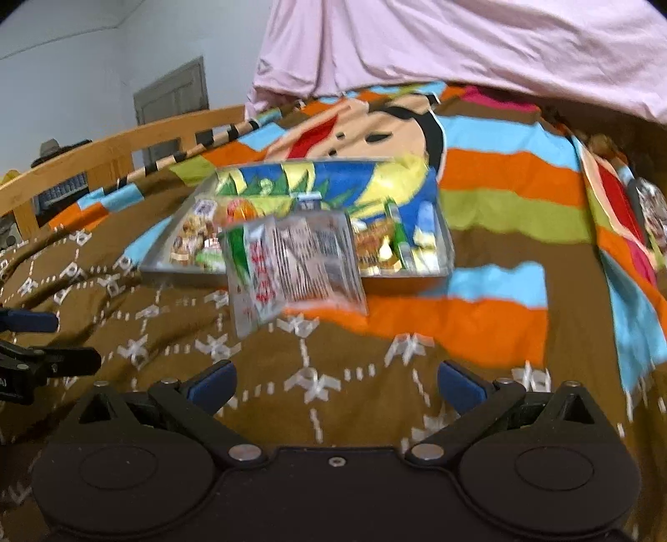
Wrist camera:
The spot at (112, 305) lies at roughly 27.6 centimeters from the camera.
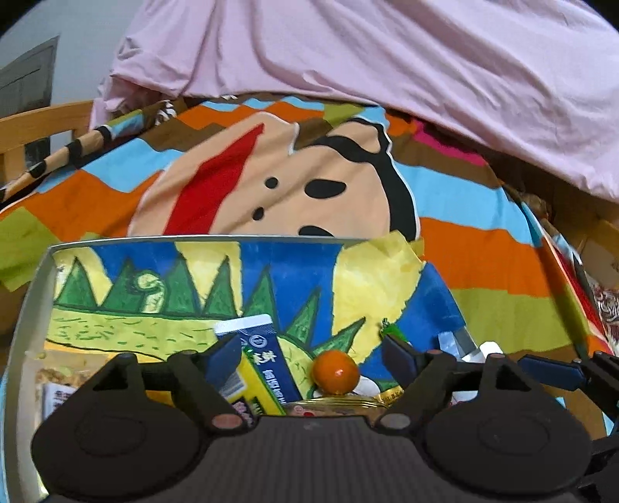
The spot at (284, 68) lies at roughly 42.8 centimeters from the camera.
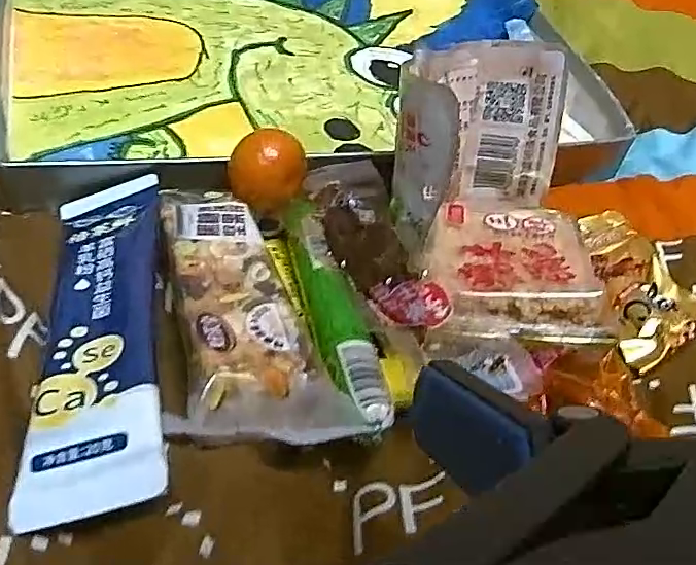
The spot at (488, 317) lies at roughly 27.7 centimeters from the camera.
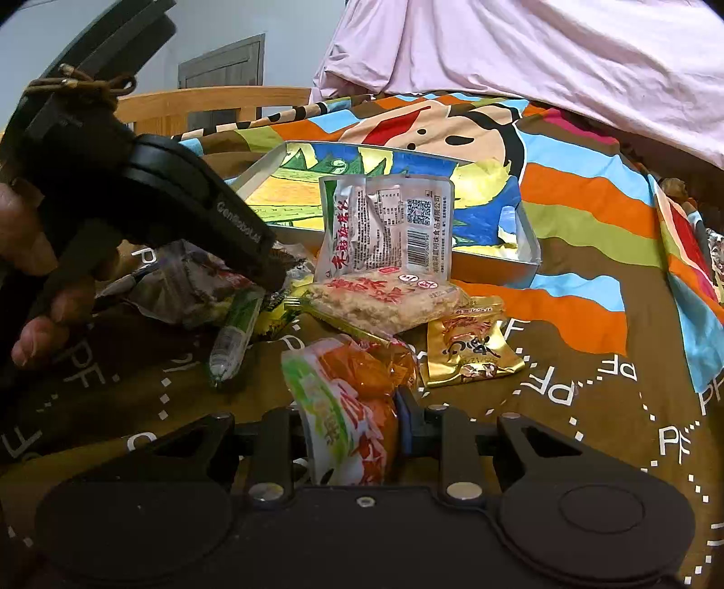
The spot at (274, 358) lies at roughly 18.4 centimeters from the camera.
